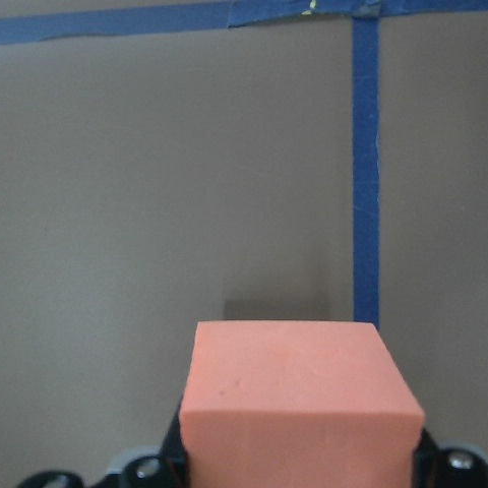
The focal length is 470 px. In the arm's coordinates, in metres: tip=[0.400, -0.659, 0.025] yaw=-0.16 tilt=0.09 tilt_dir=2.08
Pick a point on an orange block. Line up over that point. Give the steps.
Orange block: at (293, 404)
Spot straight below the gripper: (288, 415)
Offset right in the picture ~ 0.001 m
Offset up in the picture ~ 0.016 m
Picture right, in the arm's axes = (cos(yaw), sin(yaw)) = (cos(-0.16), sin(-0.16)) = (0.987, -0.159)
Picture up, in the arm's axes = (-sin(yaw), cos(yaw)) = (0.159, 0.987)
Move = offset right * picture right + offset up * picture up = 0.001 * (0.987, -0.159) + 0.016 * (0.159, 0.987) = (0.004, 0.016) m
Target = tip + move = (0.400, -0.659) + (0.004, 0.016) = (0.404, -0.643) m
Distance to move = sqrt(0.004**2 + 0.016**2) = 0.016 m
Lined up already (within 0.02 m)? 0.016 < 0.02, so yes
